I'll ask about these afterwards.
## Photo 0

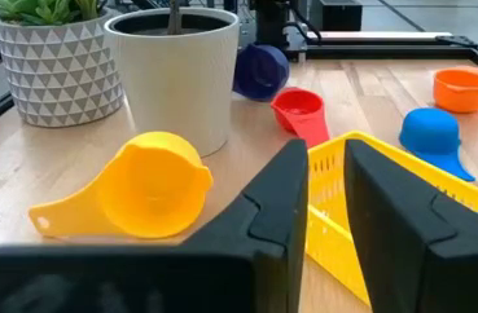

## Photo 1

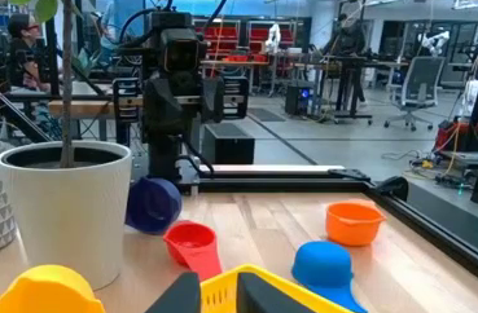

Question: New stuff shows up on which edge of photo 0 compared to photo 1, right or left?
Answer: left

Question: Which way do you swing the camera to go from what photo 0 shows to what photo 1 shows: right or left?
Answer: right

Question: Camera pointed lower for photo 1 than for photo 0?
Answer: no

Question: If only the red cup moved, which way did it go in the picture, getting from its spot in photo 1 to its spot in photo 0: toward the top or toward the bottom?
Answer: toward the top

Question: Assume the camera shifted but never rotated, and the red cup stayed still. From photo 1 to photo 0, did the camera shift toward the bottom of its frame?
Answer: yes

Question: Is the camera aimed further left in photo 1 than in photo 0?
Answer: no

